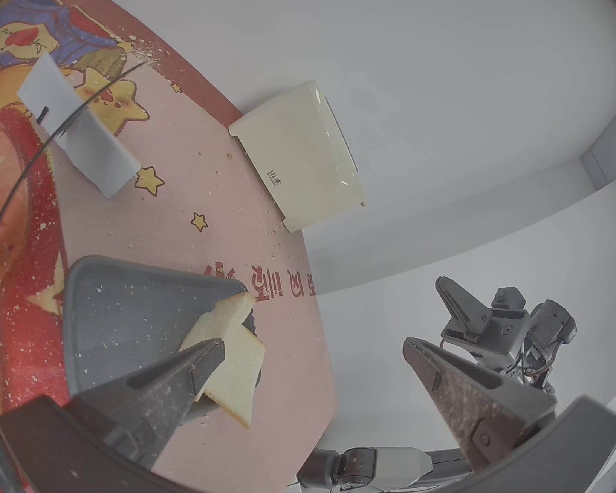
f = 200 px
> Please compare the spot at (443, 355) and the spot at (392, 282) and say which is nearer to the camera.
The spot at (443, 355).
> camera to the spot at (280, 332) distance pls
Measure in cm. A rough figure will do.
25 centimeters.
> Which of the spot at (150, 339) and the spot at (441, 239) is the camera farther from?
The spot at (441, 239).
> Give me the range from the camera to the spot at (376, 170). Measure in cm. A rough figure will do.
62 centimeters.
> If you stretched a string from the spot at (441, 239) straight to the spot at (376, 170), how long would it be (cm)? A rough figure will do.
71 centimeters.
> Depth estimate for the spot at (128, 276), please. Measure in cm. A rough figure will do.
10 centimeters.
